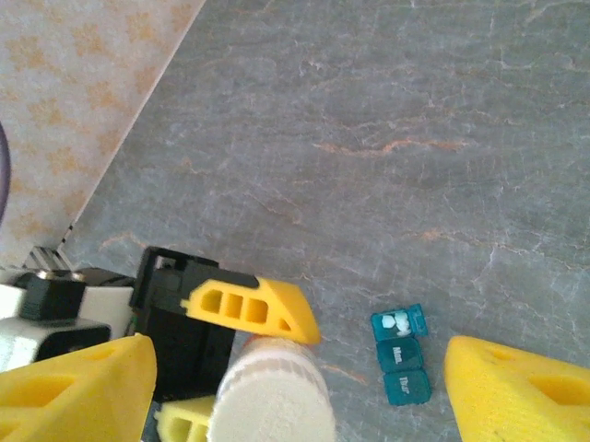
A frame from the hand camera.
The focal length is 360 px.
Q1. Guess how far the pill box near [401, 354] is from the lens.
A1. 34.3 centimetres.

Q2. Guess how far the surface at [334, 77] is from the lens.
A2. 47.5 centimetres.

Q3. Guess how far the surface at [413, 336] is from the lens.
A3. 35.1 centimetres.

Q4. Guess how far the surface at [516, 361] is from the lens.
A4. 7.5 centimetres.

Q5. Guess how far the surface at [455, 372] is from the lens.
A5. 8.8 centimetres.

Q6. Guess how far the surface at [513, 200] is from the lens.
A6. 35.0 centimetres.

